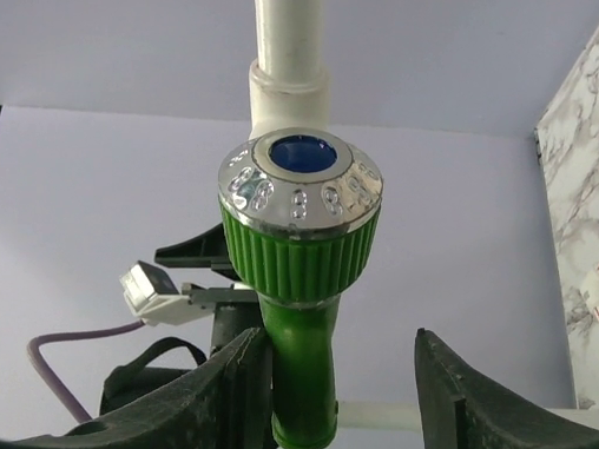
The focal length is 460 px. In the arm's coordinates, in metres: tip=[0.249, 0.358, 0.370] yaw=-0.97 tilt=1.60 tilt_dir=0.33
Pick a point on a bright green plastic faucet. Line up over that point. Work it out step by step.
Bright green plastic faucet: pixel (300, 250)
Going straight down, the gripper lands: right of the image
Offset right in the image: about 0.049 m (measured in the arm's xy plane; from this camera angle, the point appears left of the landing spot)
Offset up in the image: about -0.025 m
Image right, in the arm's axes = (cos(yaw), sin(yaw)) = (cos(-0.97), sin(-0.97)) = (0.565, -0.825)
Image up, in the arm's axes = (-sin(yaw), cos(yaw)) = (0.825, 0.565)
Move = offset right * image right + offset up * image up = 0.049 * (0.565, -0.825) + (-0.025) * (0.825, 0.565) = (0.007, -0.055) m
New position = tip + move = (0.249, 0.358) + (0.007, -0.055) = (0.256, 0.303) m
Length of the move = sqrt(0.007^2 + (-0.055)^2) = 0.055 m
Already lined up (within 0.02 m)? 0.055 >= 0.02, so no
